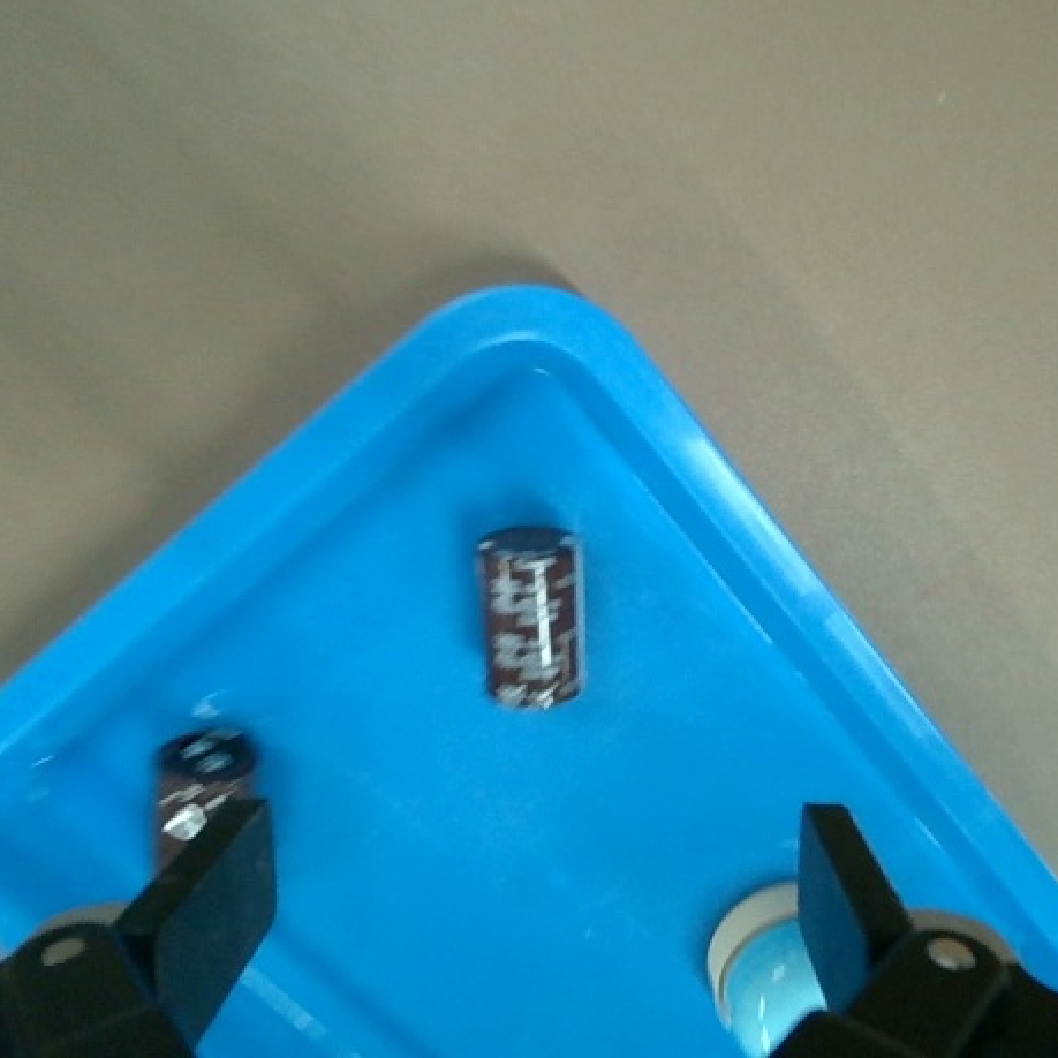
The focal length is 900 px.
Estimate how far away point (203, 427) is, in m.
0.26
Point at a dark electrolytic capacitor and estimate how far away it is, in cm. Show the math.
Location: (535, 616)
Edges: (527, 526), (538, 708)
Size in pixels = √((538 − 527)² + (708 − 526)²) = 182 px
True size ≈ 5.3 cm
Depth = focal length × true size ÷ size in pixels = 900 × 5.3 ÷ 182 = 26.2 cm
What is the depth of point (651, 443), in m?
0.24
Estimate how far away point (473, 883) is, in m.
0.30
